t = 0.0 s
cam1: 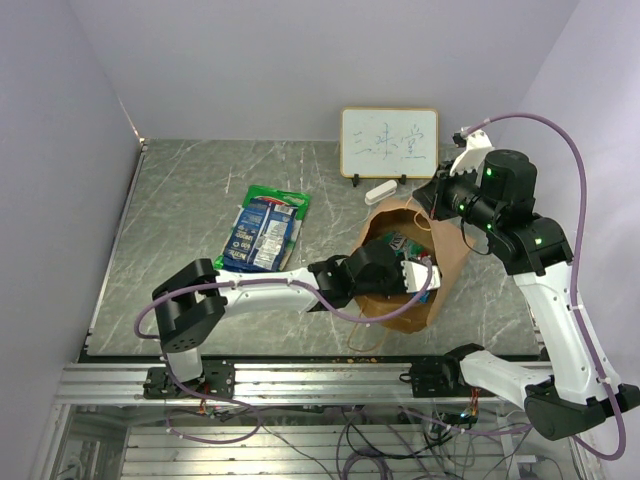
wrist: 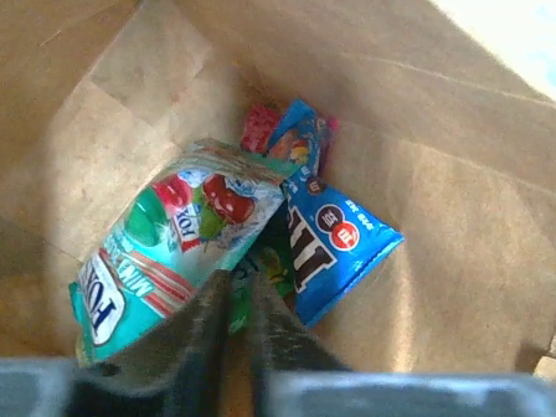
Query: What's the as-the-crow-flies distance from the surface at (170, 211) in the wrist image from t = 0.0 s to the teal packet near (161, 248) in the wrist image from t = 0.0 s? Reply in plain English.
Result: Around 0.022 m, point to point.
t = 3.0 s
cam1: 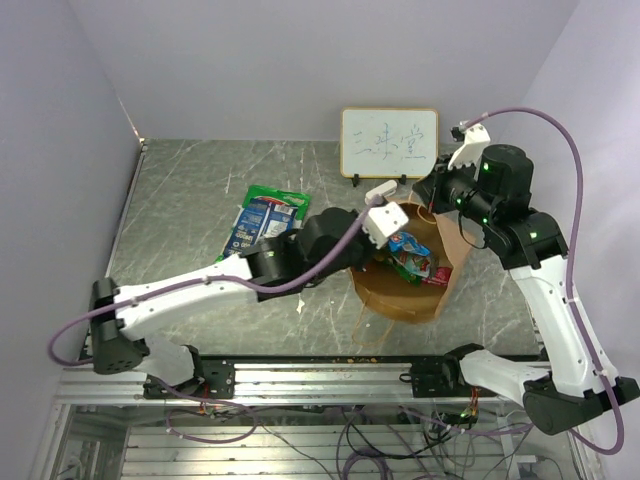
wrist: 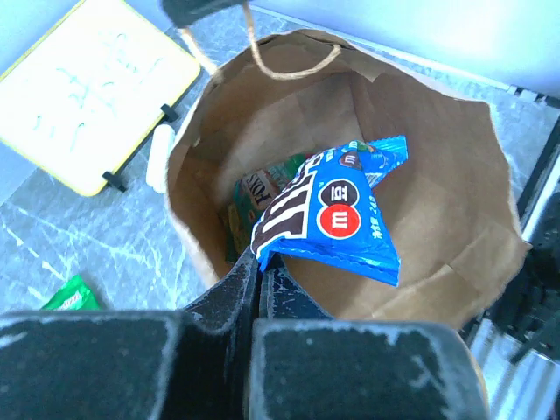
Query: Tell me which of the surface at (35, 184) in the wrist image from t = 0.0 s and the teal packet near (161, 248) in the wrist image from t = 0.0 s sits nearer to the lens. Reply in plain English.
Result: the teal packet near (161, 248) in the wrist image from t = 0.0 s
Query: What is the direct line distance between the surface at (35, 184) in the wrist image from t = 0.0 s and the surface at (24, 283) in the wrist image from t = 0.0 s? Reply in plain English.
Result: Close to 0.071 m.
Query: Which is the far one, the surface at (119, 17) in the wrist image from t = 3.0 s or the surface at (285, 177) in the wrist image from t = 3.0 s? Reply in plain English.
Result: The farther one is the surface at (119, 17) in the wrist image from t = 3.0 s.
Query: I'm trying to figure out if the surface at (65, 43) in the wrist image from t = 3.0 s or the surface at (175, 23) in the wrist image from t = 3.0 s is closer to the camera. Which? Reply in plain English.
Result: The surface at (175, 23) in the wrist image from t = 3.0 s is closest.
